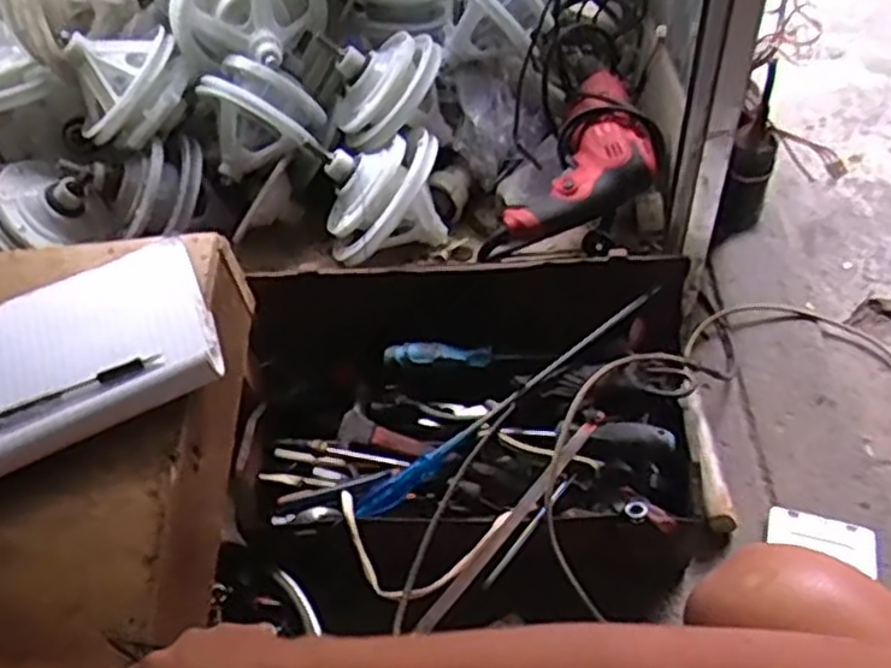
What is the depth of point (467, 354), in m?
0.860
